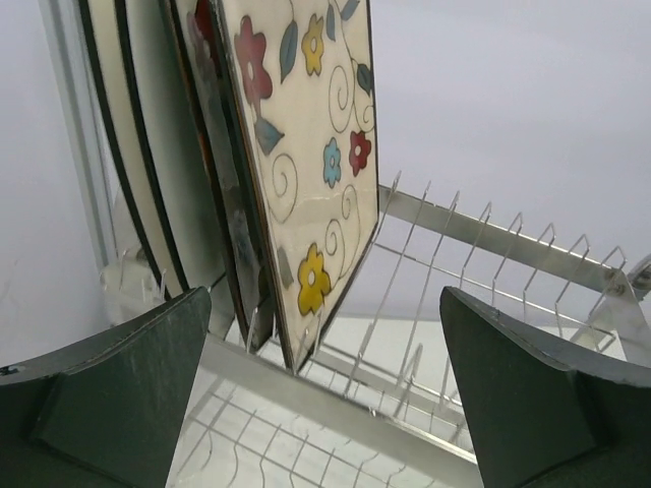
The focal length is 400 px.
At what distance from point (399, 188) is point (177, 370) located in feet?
1.783

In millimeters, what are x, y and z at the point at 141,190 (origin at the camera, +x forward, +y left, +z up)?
(199, 93, 30)

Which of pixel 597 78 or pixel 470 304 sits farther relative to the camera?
pixel 597 78

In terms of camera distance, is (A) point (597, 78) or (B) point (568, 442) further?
(A) point (597, 78)

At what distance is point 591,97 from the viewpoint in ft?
1.830

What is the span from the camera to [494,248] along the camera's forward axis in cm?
39.3

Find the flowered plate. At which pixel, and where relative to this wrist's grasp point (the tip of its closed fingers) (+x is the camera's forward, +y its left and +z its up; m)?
[305, 153], offset (0.093, 0.012, 0.076)

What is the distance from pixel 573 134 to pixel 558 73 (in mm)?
102

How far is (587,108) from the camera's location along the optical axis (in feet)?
1.858

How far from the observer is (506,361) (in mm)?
97

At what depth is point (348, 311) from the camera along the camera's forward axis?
770 mm

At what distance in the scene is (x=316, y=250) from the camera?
27.2 centimetres

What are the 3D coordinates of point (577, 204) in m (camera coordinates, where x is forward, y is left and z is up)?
(0.669, -0.422, 0.077)

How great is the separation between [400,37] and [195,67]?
1.353 feet

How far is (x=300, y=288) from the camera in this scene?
0.833 ft

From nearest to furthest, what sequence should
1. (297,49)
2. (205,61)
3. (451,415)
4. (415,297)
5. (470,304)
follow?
1. (470,304)
2. (205,61)
3. (297,49)
4. (451,415)
5. (415,297)

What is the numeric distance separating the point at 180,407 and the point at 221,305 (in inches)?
4.40

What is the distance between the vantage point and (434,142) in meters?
0.583
